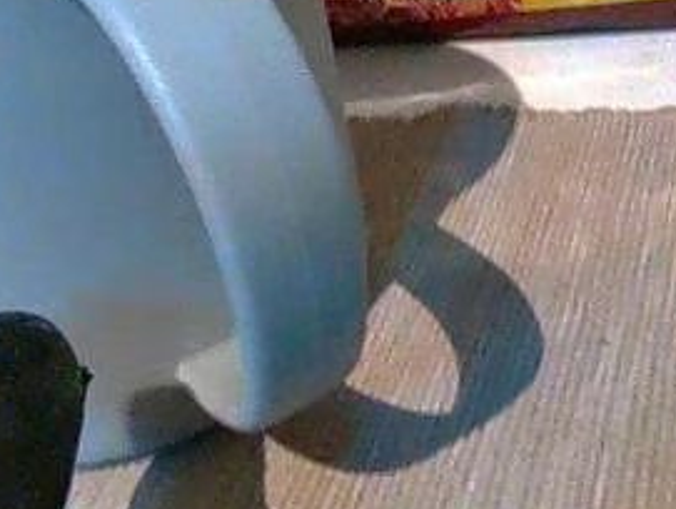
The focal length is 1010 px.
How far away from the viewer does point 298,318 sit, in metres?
0.093 m

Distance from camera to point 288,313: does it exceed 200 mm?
no

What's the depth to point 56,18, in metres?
0.095 m

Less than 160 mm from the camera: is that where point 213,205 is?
yes

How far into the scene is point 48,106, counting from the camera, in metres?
0.099 m

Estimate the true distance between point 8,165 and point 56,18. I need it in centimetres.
1.6 cm

